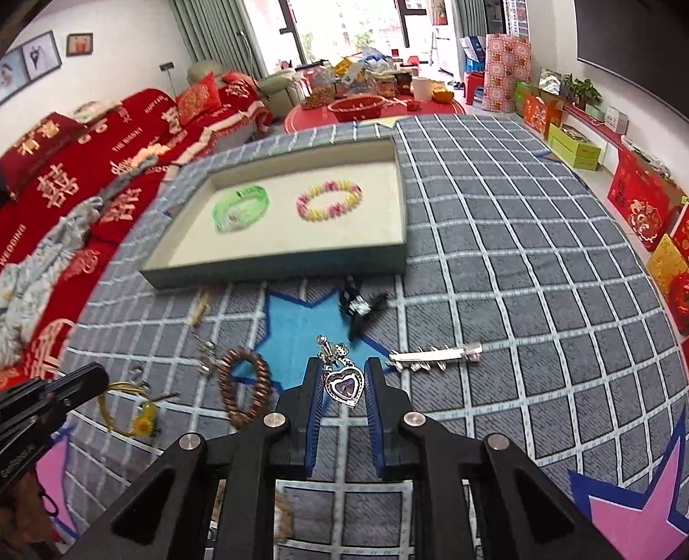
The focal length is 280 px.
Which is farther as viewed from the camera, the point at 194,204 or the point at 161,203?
the point at 161,203

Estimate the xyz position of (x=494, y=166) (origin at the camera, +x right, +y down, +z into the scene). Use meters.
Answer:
(0.197, -0.153, 0.309)

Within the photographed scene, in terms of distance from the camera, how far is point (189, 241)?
1.064 feet

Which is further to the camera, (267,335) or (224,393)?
(267,335)

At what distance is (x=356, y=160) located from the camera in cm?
35.1

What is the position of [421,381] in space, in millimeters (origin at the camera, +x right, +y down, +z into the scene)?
(49, 64, 165)

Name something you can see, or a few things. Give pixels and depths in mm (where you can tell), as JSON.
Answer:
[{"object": "silver heart pendant", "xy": [344, 387], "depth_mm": 118}, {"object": "silver hair clip", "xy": [435, 354], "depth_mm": 171}, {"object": "yellow flower bracelet", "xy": [130, 411]}, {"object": "black clip", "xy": [360, 307], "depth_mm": 196}]

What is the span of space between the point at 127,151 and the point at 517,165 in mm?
1995

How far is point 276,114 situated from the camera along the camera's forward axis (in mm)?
2160

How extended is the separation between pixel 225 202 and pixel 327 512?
370 mm

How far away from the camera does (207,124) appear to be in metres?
1.383

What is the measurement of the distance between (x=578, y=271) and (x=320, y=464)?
26.2 centimetres

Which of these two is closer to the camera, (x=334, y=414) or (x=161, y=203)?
(x=334, y=414)

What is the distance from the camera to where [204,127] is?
52.94 inches

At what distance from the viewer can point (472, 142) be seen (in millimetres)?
360

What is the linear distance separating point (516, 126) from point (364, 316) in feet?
1.574

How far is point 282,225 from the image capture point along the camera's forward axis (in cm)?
29.1

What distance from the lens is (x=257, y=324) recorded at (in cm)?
21.9
